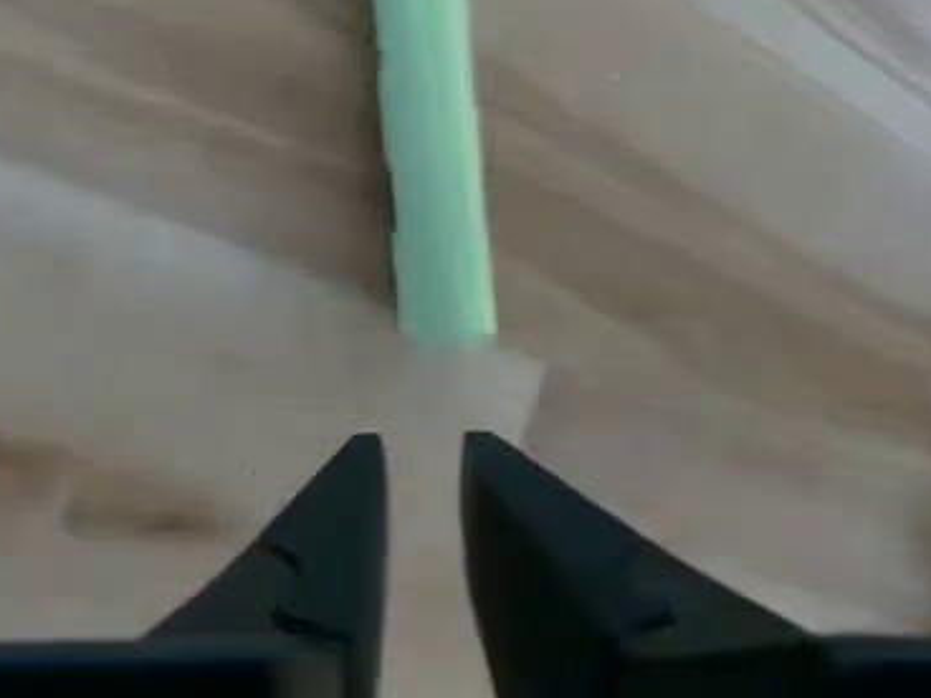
Operator: How far the fingers are from the light green marker at pixel column 423, row 195? (Unit: meters)
Robot: roughly 0.062 metres
